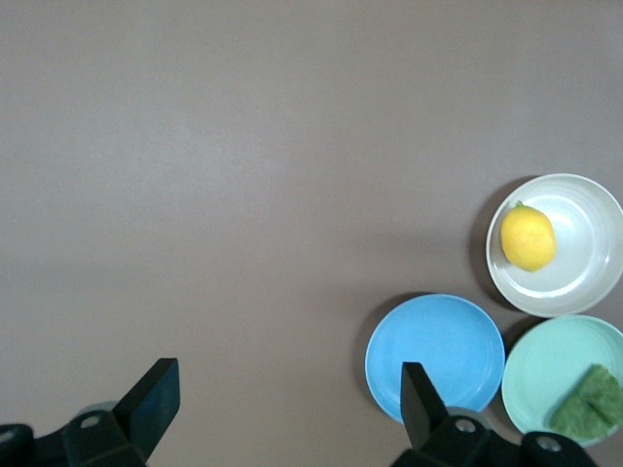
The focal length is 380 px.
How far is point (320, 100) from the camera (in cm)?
51.2
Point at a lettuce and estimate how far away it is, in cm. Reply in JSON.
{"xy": [589, 401], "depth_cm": 54.4}
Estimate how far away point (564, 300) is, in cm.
53.0
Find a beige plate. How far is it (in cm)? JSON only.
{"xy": [584, 282], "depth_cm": 53.1}
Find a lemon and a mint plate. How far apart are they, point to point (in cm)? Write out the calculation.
Lemon: at (528, 238), depth ≈ 47.4 cm
Mint plate: at (545, 374), depth ≈ 55.0 cm
Difference in the image plane ≈ 21.1 cm
Depth difference = 55.0 - 47.4 = 7.6 cm
Total distance = sqrt(difference in the image plane^2 + depth difference^2) = sqrt(21.1^2 + 7.6^2) = 22.4 cm
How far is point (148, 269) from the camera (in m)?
0.533
